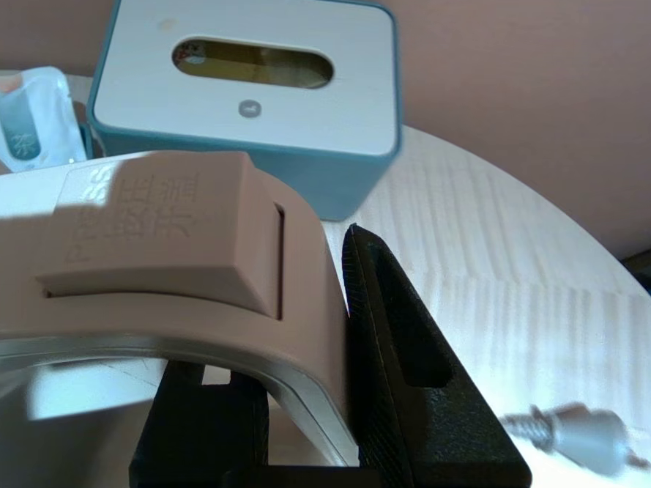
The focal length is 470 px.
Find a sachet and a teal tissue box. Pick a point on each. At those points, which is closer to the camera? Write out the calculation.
Sachet: pixel (20, 124), depth ≈ 28.7 cm
Teal tissue box: pixel (246, 87), depth ≈ 25.6 cm
Compare the depths: 25.6 < 28.7
Answer: teal tissue box
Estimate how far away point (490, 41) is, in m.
0.313
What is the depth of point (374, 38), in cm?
27.3
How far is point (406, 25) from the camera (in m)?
0.302
